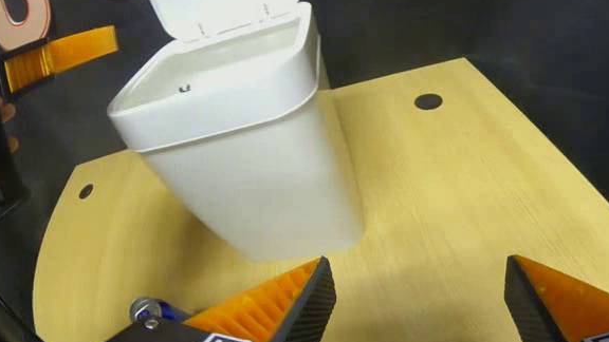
- the bin at (242,154) camera depth (inches): 11.4
- the desktop at (454,197) to the spot at pixel (122,110) depth separation (inches): 4.9
- viewer distance to the spot at pixel (343,13) (inches): 20.0
- the spot at pixel (283,162) depth (from camera) (inches): 11.7
- the spot at pixel (540,258) distance to camera (inches): 11.7
- nearer of the spot at pixel (514,99) and the spot at pixel (243,42): spot at pixel (243,42)
- the spot at pixel (349,251) depth (inches): 15.9
